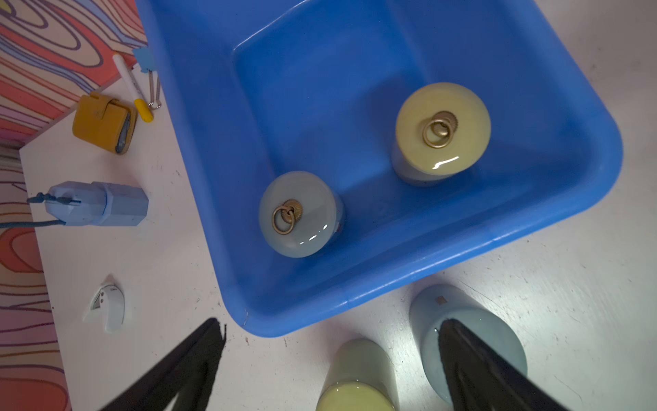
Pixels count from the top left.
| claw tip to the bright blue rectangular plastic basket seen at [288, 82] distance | 0.33 meters |
